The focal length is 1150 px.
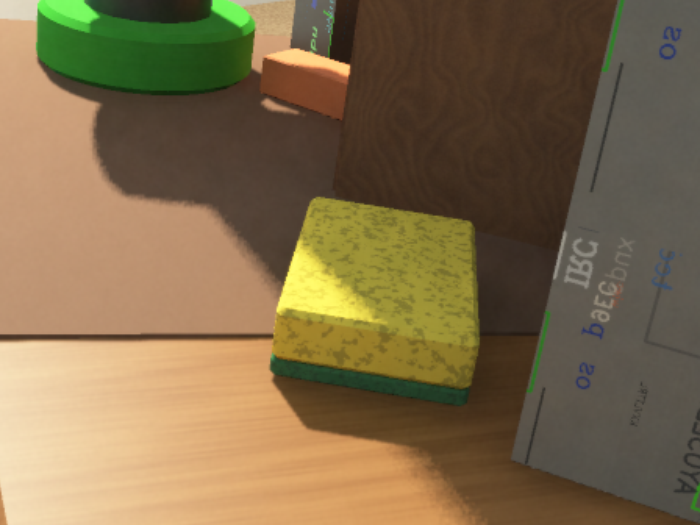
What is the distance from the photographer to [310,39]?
72.2 centimetres

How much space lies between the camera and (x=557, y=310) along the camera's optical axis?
333mm

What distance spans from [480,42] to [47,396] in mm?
240

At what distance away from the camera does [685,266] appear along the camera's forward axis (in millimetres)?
315

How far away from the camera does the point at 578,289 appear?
0.329 metres

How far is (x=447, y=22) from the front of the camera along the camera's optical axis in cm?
48.6

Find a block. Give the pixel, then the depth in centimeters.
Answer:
(307, 82), 63.8 centimeters

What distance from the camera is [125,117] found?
591mm

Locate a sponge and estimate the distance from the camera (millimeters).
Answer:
(380, 303), 385 millimeters

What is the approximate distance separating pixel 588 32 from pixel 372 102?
99 millimetres

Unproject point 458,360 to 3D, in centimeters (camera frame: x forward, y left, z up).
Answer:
(37.4, -3.5, -3.2)

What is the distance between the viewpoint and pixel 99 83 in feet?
2.048

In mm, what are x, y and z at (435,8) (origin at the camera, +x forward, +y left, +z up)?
(486, -36, 108)

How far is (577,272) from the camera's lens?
0.327m
